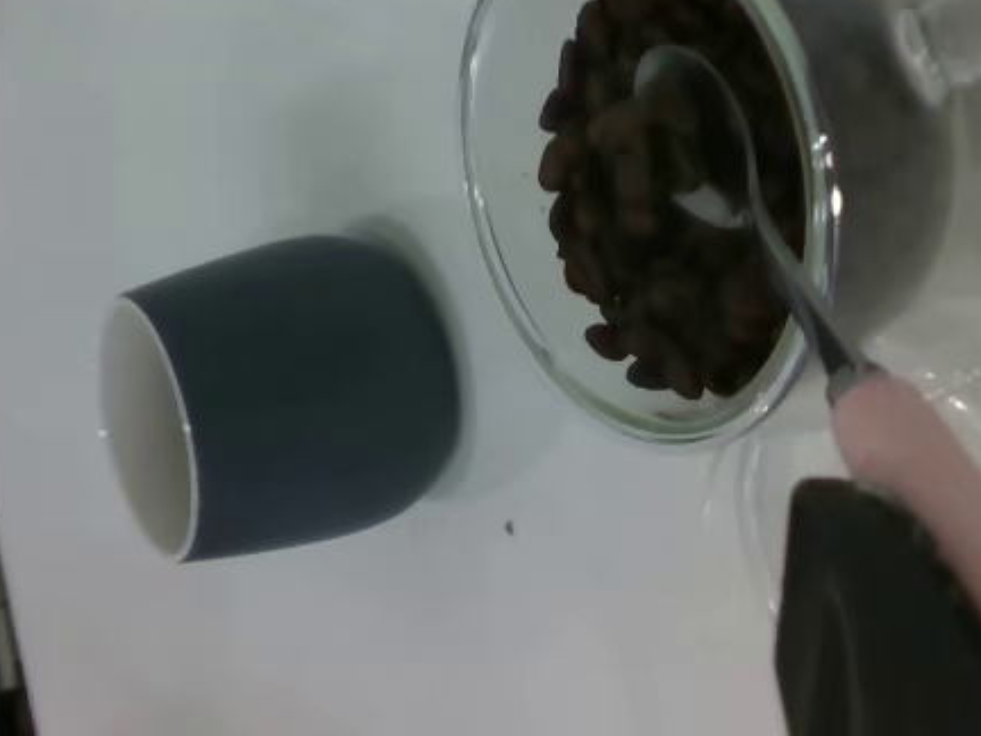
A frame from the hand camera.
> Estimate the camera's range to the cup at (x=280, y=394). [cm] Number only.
37.4
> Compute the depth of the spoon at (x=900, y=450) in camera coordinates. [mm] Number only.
127
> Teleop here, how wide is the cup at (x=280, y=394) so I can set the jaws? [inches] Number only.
4.3
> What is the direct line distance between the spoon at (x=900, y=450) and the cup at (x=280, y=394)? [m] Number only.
0.260
